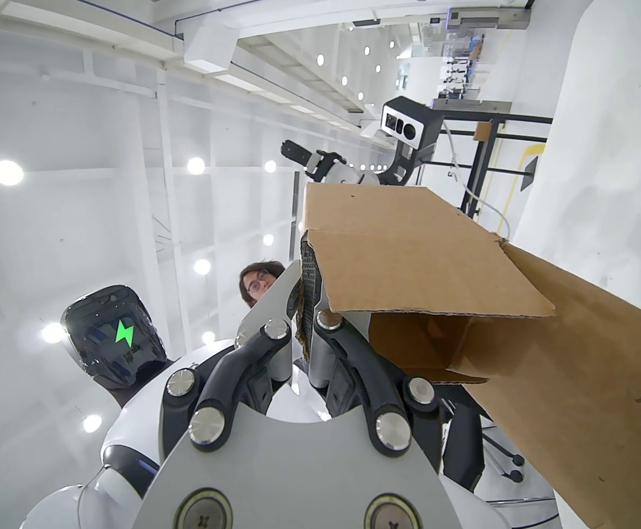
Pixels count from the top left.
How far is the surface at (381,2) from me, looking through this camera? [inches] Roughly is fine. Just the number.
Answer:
85
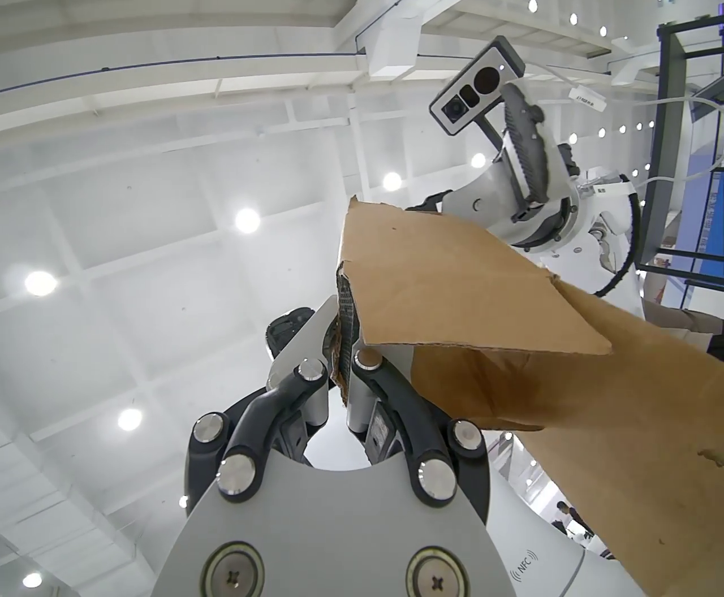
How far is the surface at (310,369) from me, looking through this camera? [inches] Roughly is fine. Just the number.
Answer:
3
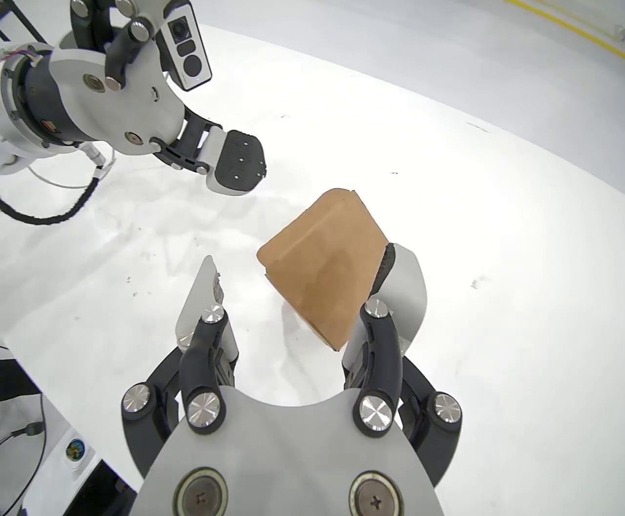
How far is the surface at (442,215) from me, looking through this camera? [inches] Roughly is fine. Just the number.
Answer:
11
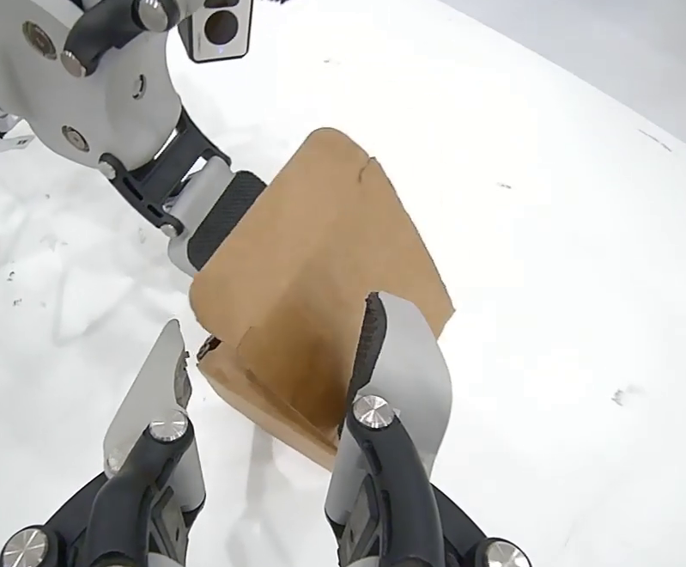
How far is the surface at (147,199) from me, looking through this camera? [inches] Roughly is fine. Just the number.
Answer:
6
